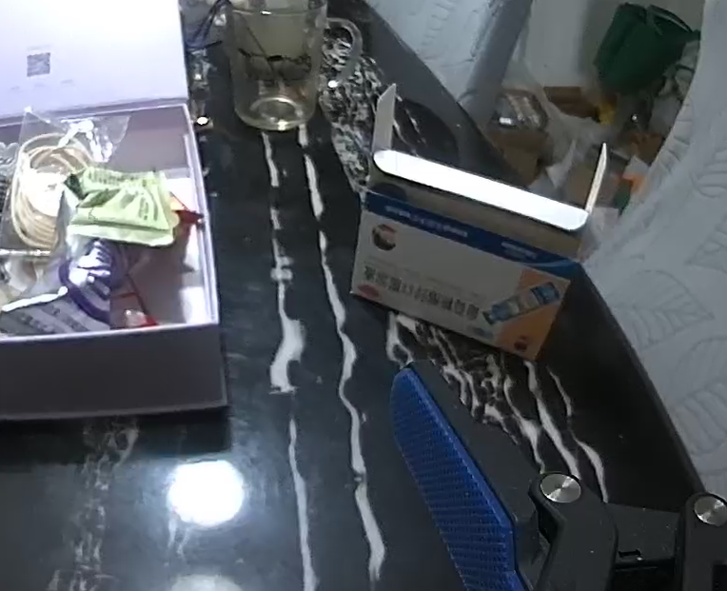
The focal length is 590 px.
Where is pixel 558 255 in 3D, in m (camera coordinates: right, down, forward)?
(0.098, -0.016, 0.281)

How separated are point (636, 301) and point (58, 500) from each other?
54.1cm

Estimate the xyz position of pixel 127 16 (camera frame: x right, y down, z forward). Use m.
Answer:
(-0.172, -0.211, 0.381)

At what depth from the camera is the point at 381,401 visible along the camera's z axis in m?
0.297

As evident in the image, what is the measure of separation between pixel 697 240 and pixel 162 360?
0.505 meters

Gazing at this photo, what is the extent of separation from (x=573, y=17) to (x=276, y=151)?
1918 millimetres

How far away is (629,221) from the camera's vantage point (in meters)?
0.594

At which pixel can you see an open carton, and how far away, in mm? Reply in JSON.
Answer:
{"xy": [465, 249], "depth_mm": 299}

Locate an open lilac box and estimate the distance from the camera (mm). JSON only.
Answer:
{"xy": [14, 383], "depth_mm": 233}

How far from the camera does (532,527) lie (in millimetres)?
82

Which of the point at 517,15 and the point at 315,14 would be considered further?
the point at 517,15

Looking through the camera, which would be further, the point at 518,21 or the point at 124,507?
the point at 518,21

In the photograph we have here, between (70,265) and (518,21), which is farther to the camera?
(518,21)

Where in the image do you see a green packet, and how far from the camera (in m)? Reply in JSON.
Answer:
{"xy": [127, 200], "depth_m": 0.284}

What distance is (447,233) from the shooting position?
11.73 inches

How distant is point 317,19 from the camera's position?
0.427 metres

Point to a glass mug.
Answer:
[281, 67]

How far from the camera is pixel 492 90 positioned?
62.4 cm

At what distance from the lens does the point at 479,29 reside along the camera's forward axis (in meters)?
0.566

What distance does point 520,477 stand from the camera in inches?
3.64

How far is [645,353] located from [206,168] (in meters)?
0.449
